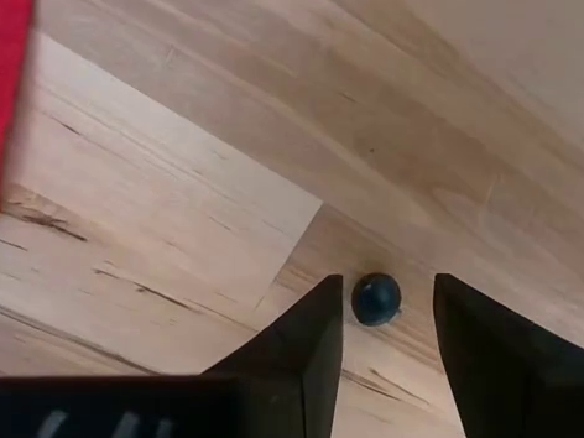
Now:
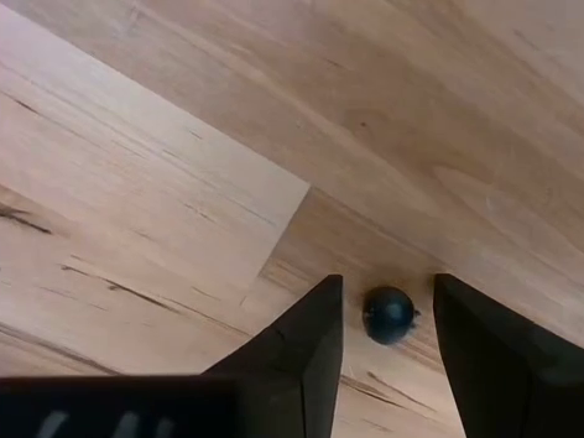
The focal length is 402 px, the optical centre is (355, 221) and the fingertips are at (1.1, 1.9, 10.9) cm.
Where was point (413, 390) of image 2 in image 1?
[411, 385]
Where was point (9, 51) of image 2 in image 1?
[59, 81]
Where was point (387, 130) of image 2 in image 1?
[393, 156]
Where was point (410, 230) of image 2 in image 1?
[410, 242]
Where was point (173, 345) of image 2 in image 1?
[195, 343]
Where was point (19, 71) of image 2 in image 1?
[67, 99]
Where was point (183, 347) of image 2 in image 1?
[204, 344]
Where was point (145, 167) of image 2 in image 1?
[174, 184]
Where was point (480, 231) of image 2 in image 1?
[472, 244]
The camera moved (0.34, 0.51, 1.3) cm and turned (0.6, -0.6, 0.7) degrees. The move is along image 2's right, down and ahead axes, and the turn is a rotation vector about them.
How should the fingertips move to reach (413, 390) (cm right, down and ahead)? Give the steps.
Match in image 1: (411, 385)
Lens distortion: small
Without the rotation = (411, 385) rotated by (-0.6, 0.6, -0.7) degrees = (418, 389)
Disparity in x = 418 - 413 = 5 px, too small to triangulate
Estimated depth ~ 13.0 cm
Right of the camera = (x - centre x) * depth / focal length = (413 - 355) * 13.0 / 402 = 1.9 cm
Down from the camera = (y - centre y) * depth / focal length = (390 - 221) * 13.0 / 402 = 5.5 cm
Offset = (right, down, depth) - fingertips = (1.9, 5.5, 13.0) - (1.1, 1.9, 10.9) = (0.8, 3.6, 2.1) cm
Between the fingers? no
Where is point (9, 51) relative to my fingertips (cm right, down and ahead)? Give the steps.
Match in image 1: (59, 81)
Lens distortion: small
Without the rotation = (59, 81) rotated by (-0.6, 0.6, -0.7) degrees = (65, 90)
Disparity in x = 65 - 9 = 56 px
Pixels from centre = 65 - 355 = -290 px
Depth = (focal length * move right - pixels from centre * move ahead) / disparity = (402 * 0.34 - (-290) * 1.3) / 56 = (136.68 - (-377)) / 56 = 513.68 / 56 = 9.2 cm
Right of the camera = (x - centre x) * depth / focal length = (9 - 355) * 9.2 / 402 = -7.9 cm
Down from the camera = (y - centre y) * depth / focal length = (51 - 221) * 9.2 / 402 = -3.9 cm
Offset = (right, down, depth) - fingertips = (-7.9, -3.9, 9.2) - (1.1, 1.9, 10.9) = (-9.0, -5.8, -1.7) cm
Between the fingers? no
